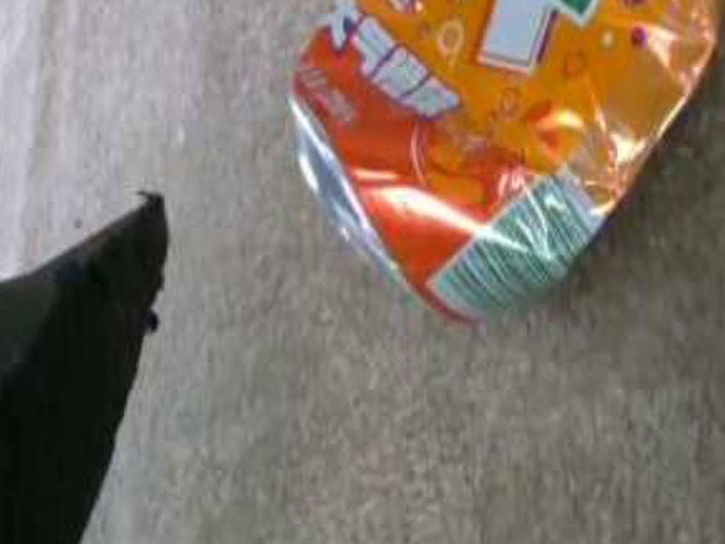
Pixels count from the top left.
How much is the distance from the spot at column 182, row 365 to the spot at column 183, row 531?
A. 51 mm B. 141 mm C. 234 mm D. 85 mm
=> A. 51 mm
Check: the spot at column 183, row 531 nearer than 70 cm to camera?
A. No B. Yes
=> B. Yes
